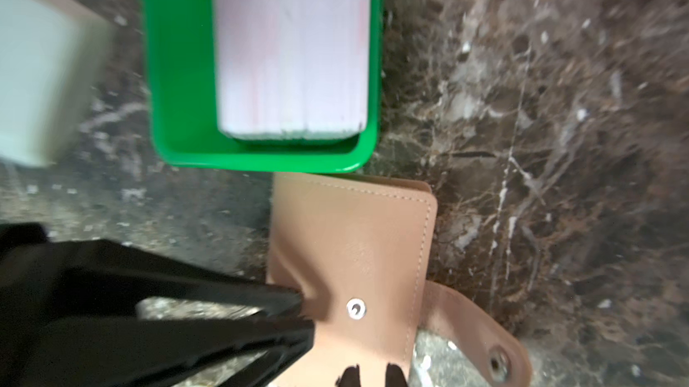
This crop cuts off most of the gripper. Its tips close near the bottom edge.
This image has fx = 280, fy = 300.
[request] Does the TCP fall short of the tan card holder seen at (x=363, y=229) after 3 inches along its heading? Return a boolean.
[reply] False
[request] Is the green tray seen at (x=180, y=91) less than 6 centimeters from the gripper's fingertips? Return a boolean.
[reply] False
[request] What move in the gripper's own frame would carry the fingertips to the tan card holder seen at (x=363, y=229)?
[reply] Left by 0.1 inches; up by 1.1 inches; forward by 1.8 inches
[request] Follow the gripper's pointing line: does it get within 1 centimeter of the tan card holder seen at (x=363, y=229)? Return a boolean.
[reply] False
